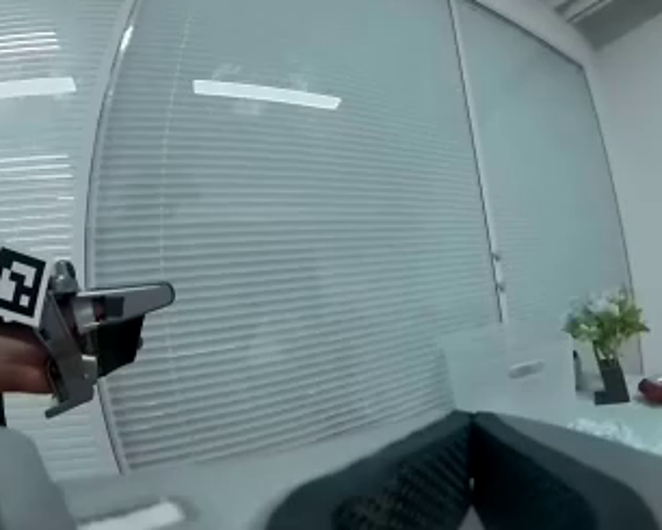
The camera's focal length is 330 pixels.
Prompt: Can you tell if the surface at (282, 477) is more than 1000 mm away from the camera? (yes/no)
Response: No.

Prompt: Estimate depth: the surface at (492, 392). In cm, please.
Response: The surface at (492, 392) appears at a camera distance of 55.0 cm.

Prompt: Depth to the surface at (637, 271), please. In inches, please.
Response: The range from the camera to the surface at (637, 271) is 54.2 in.

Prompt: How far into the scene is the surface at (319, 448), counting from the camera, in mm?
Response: The depth of the surface at (319, 448) is 777 mm.

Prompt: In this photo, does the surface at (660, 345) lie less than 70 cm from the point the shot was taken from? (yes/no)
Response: No.

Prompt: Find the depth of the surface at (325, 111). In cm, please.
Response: The surface at (325, 111) appears at a camera distance of 90.5 cm.

